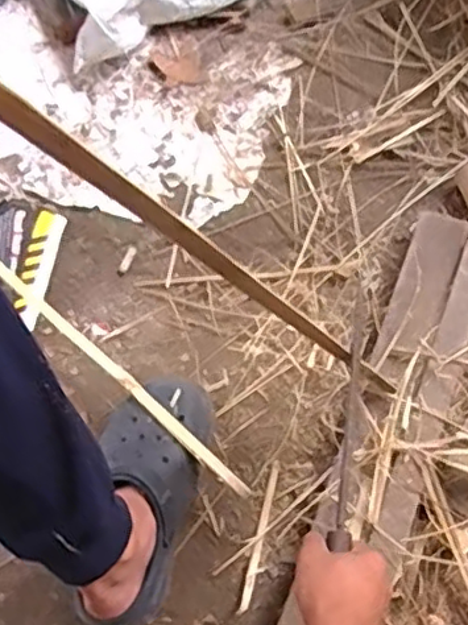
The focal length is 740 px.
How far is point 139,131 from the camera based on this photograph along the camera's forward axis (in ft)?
3.434

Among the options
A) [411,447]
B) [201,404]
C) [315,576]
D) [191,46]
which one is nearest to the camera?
[315,576]

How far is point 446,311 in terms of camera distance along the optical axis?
835 mm

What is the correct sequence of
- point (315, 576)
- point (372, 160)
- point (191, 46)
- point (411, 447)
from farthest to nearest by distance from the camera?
point (191, 46)
point (372, 160)
point (411, 447)
point (315, 576)

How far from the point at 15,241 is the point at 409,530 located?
1.988 feet

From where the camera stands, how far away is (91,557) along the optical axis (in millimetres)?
678

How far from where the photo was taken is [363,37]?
1055mm

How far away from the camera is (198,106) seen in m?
1.049

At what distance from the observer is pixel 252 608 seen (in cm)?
77.6

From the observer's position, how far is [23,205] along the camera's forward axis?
102.4cm

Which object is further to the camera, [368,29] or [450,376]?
[368,29]

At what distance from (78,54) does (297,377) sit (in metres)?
0.512

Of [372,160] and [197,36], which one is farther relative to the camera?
[197,36]

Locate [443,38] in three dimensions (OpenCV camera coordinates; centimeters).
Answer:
(28.6, -36.6, 104.0)

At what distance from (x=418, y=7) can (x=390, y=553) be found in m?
0.743

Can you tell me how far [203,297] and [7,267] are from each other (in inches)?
9.56

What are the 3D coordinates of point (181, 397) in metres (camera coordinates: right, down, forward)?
(-0.057, 0.095, 0.826)

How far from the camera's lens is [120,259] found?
99.3 centimetres

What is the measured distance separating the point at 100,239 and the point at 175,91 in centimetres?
23.2

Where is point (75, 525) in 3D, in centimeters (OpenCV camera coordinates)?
(-13.0, 17.7, 61.8)

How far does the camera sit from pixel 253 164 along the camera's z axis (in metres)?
1.006

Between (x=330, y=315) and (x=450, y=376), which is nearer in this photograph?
(x=450, y=376)

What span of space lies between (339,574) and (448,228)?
1.623 ft
